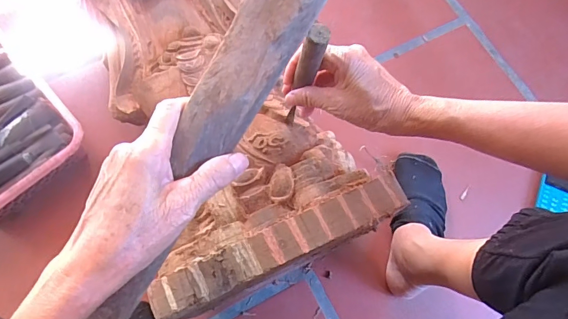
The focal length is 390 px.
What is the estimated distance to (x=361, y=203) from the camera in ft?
1.39

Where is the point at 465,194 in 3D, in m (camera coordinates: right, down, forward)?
(0.308, 0.060, 0.654)

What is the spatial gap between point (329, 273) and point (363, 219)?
227 millimetres

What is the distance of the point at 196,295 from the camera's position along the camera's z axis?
1.284 feet

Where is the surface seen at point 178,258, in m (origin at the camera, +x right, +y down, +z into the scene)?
(-0.114, 0.107, 0.416)

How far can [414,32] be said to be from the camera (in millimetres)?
760

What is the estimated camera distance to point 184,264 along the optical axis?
0.41m

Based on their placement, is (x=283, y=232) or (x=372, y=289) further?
(x=372, y=289)

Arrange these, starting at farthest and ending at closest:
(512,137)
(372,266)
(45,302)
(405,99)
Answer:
(372,266), (405,99), (512,137), (45,302)

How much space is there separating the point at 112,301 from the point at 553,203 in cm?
68.3

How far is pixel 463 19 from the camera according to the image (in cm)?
76.0

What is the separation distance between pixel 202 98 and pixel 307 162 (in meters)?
0.21

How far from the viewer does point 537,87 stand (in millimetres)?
736

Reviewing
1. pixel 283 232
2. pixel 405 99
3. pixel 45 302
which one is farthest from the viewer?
pixel 283 232

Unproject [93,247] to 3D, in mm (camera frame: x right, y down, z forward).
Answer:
(-111, 51, 225)

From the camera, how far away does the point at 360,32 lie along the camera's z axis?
764 mm

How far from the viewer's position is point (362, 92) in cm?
34.9

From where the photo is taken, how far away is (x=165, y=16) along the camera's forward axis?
1.919 ft

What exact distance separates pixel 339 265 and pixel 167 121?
43.4cm

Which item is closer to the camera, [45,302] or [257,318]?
[45,302]

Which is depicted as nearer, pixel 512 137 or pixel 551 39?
pixel 512 137

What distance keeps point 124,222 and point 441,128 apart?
0.26 meters

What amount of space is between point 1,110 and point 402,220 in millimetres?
642
